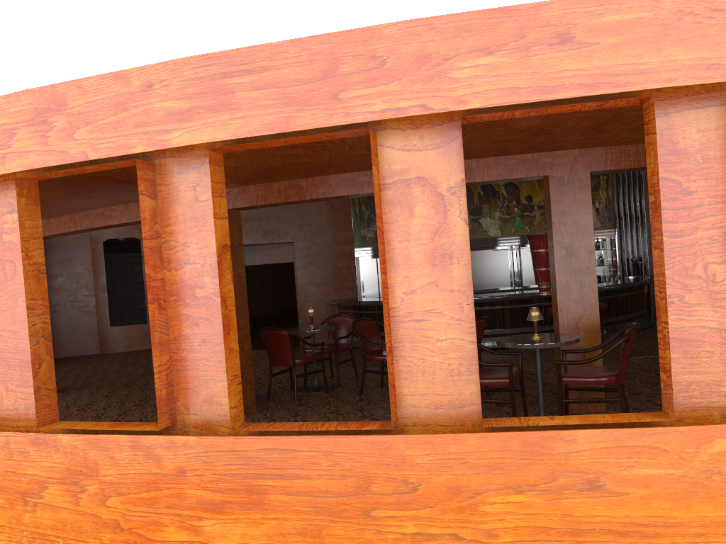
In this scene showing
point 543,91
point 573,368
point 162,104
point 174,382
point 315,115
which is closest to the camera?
point 543,91

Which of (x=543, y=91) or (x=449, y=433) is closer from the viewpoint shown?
(x=543, y=91)

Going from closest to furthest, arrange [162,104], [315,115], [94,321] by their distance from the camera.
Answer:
1. [315,115]
2. [162,104]
3. [94,321]

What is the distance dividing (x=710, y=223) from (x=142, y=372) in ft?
28.3

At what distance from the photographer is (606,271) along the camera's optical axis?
1521 centimetres

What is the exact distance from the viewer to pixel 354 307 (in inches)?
540

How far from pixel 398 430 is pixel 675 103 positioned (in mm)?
2027

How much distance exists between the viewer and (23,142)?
11.3ft

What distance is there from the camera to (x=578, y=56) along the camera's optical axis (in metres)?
2.74

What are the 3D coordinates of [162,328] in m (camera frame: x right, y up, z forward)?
(-1.09, -0.26, 3.41)

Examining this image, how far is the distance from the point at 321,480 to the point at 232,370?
73cm

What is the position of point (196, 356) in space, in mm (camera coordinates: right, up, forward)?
(-905, -414, 3422)

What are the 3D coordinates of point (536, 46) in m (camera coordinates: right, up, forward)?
(0.76, 1.03, 2.76)

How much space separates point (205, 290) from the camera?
3.39 meters

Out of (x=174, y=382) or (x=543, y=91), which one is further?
(x=174, y=382)

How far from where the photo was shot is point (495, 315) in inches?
473

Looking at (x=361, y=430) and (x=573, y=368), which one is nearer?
(x=361, y=430)

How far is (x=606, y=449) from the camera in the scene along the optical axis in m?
2.78

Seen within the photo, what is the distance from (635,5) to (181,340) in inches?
108

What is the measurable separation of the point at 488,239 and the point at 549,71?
12.3 metres

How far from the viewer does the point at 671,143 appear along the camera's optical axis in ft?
9.53

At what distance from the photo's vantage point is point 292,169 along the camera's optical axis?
5.27m

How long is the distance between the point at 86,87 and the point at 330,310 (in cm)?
1133
